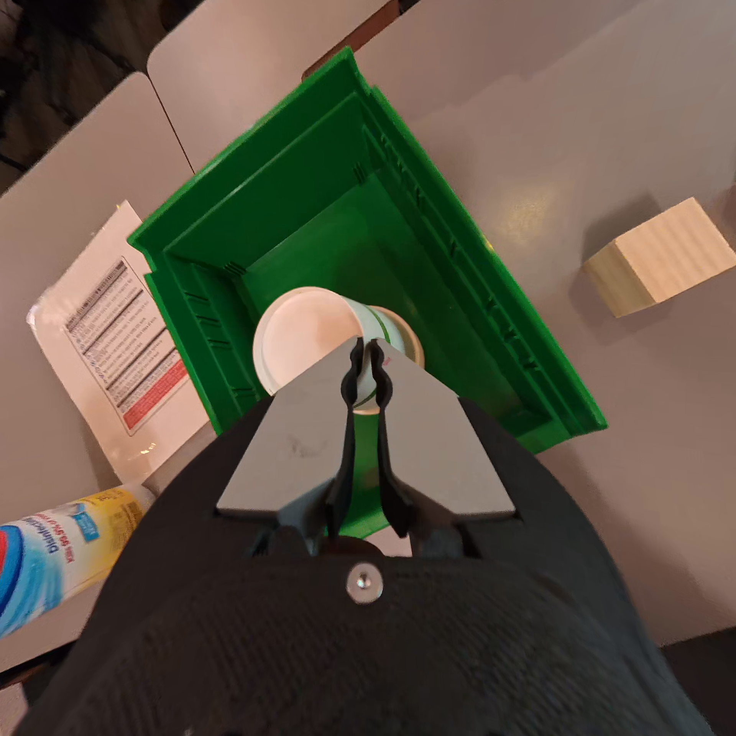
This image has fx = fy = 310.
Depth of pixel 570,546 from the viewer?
2.3 in
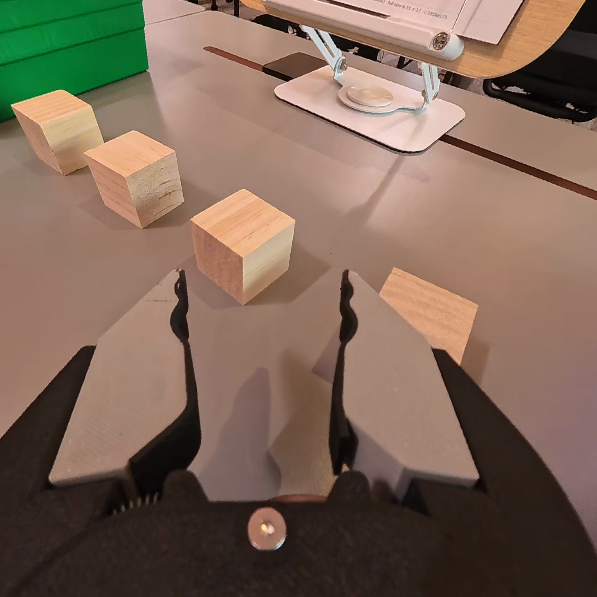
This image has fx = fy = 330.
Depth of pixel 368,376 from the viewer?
3.3 in
